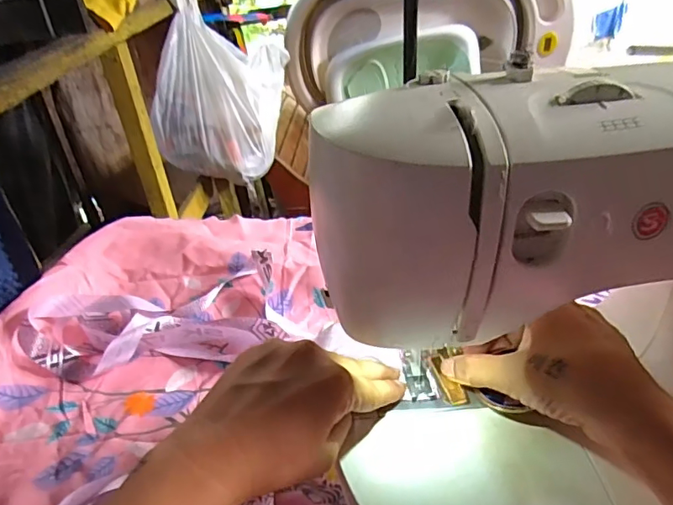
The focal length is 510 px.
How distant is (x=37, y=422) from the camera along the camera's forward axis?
418 millimetres

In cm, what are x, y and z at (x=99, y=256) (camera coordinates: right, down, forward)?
(-29.0, 0.5, 59.7)

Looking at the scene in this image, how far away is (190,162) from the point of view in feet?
4.127

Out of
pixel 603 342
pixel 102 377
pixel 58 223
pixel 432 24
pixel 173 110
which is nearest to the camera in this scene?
pixel 603 342

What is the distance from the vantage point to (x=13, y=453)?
1.291ft

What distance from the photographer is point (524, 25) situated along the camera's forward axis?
61.32 inches

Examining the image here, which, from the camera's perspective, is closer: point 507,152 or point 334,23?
point 507,152

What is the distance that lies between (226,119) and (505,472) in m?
1.060

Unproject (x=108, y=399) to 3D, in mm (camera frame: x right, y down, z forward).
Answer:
(-205, 132, 439)

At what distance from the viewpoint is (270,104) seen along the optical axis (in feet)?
4.002

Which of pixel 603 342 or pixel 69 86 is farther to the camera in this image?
pixel 69 86

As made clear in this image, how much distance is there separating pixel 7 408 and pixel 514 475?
1.370 feet

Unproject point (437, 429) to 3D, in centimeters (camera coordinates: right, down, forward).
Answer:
(6.0, 10.6, 30.7)

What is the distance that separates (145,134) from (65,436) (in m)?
0.621

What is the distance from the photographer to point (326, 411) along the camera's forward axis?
256 mm

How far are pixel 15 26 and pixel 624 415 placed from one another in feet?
2.895

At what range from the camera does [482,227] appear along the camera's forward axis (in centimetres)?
21.2

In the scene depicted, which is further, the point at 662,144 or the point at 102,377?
the point at 102,377

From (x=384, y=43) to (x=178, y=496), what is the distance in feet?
5.183

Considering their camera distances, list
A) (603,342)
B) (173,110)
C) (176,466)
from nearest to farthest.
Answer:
1. (176,466)
2. (603,342)
3. (173,110)

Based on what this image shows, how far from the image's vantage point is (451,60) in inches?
61.43

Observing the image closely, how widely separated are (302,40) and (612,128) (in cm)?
151.1

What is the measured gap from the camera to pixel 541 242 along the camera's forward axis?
0.741ft
